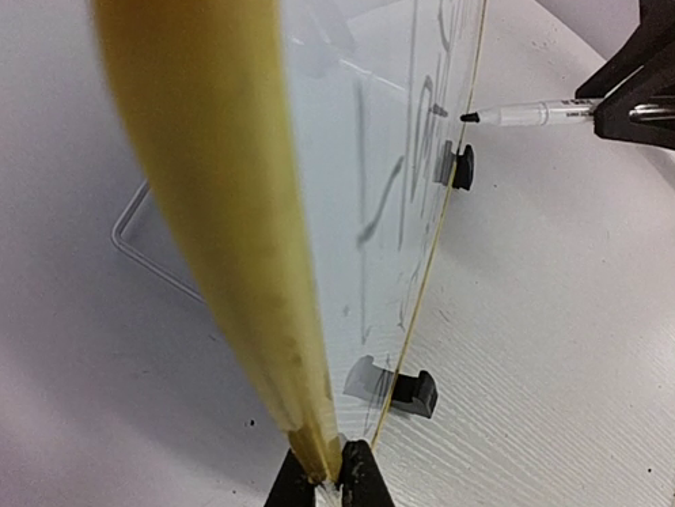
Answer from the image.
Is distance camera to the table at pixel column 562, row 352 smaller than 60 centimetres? yes
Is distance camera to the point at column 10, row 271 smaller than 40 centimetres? yes
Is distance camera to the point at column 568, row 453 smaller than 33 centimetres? yes
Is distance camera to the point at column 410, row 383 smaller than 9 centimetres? no
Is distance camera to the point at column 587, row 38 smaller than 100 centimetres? yes
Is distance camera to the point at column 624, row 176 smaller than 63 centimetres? yes
